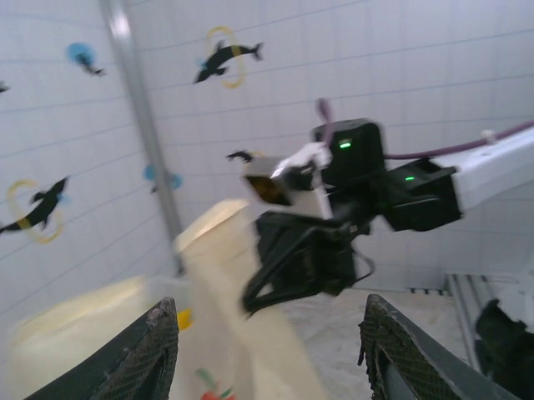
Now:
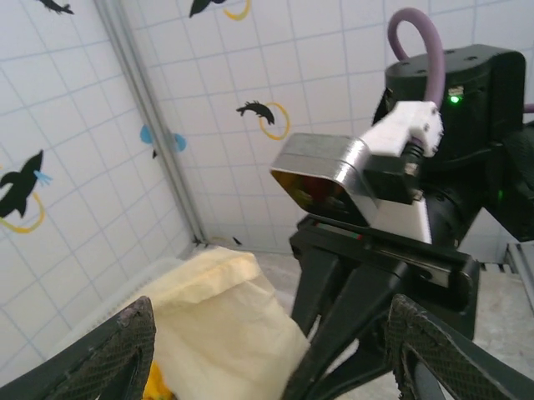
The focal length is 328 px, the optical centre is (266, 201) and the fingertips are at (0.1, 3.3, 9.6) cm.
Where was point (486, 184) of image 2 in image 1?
[377, 198]
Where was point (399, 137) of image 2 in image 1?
[304, 157]
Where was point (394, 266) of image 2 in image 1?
[307, 228]
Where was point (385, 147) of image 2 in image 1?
[297, 162]
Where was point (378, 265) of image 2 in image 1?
[298, 228]
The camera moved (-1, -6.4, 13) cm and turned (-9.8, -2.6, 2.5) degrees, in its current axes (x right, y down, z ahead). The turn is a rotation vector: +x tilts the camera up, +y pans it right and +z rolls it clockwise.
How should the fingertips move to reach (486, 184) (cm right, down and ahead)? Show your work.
Match in image 1: (377, 198)
Lens distortion: small
Without the rotation = (377, 198) rotated by (9.8, 2.6, -2.5) degrees = (395, 135)
Shift in x = 395 − 486 = -91 px
Pixels from centre = 395 − 266 = 129 px
Depth = (focal length × move right − pixels from centre × move ahead) ÷ shift = (328 × (-1) − 129 × 13) ÷ (-91) = (-328 − 1677) ÷ (-91) = -2005 ÷ (-91) = 22.0 cm
Right of the camera ≈ 15.0 cm
Down from the camera ≈ -1.2 cm
From the fingertips = (right, down, depth) − fingertips = (15.0, -1.2, 22.0) − (0.1, 3.3, 9.6) = (14.9, -4.5, 12.4) cm
Between the fingers? no
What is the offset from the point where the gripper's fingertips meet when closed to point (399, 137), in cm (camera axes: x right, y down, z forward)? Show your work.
Match in image 1: (304, 157)
Lens distortion: small
Without the rotation = (304, 157) rotated by (9.8, 2.6, -2.5) degrees = (318, 95)
Shift in x = 318 − 399 = -81 px
Pixels from centre = 318 − 266 = 52 px
Depth = (focal length × move right − pixels from centre × move ahead) ÷ shift = (328 × (-1) − 52 × 13) ÷ (-81) = (-328 − 676) ÷ (-81) = -1004 ÷ (-81) = 12.4 cm
Right of the camera = (x − centre x) × depth ÷ focal length = (399 − 266) × 12.4 ÷ 328 = 5.0 cm
Down from the camera = (y − centre y) × depth ÷ focal length = (137 − 201) × 12.4 ÷ 328 = -2.4 cm
From the fingertips = (right, down, depth) − fingertips = (5.0, -2.4, 12.4) − (0.1, 3.3, 9.6) = (4.9, -5.7, 2.8) cm
Between the fingers? no
